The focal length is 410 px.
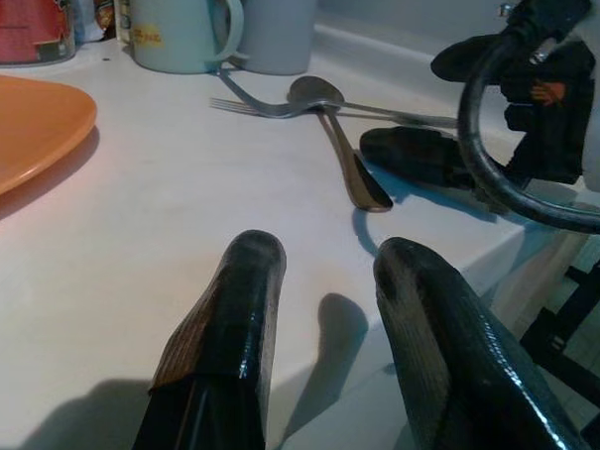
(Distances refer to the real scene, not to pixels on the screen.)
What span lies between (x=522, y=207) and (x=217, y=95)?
0.252m

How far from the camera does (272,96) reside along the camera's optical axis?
316 millimetres

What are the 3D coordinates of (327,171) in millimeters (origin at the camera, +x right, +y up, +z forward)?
(15, 28, 215)

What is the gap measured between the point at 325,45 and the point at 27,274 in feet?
1.268

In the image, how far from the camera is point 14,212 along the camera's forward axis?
0.149 meters

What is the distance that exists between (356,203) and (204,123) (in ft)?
0.393

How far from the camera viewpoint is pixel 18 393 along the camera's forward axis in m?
0.093

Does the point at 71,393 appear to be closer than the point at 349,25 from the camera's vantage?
Yes

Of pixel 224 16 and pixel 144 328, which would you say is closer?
pixel 144 328

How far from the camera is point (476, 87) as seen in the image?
0.108 metres

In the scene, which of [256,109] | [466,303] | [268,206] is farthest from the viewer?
[256,109]

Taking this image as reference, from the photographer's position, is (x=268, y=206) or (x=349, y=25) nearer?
(x=268, y=206)

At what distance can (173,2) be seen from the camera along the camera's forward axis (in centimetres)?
31.1

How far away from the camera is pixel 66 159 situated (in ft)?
0.620

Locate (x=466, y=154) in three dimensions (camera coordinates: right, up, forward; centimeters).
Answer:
(4.3, 1.8, 10.4)

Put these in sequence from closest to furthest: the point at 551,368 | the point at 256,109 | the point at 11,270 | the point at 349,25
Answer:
1. the point at 11,270
2. the point at 256,109
3. the point at 349,25
4. the point at 551,368

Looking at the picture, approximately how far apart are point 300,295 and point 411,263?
5.8 centimetres

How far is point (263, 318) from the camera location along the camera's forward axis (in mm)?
69

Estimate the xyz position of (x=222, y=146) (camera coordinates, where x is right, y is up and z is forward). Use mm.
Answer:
(-44, 44, 227)

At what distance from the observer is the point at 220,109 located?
0.913 feet

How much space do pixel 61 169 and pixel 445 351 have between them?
0.592 feet

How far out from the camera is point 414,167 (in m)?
0.207

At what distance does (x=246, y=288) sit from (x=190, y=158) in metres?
0.151
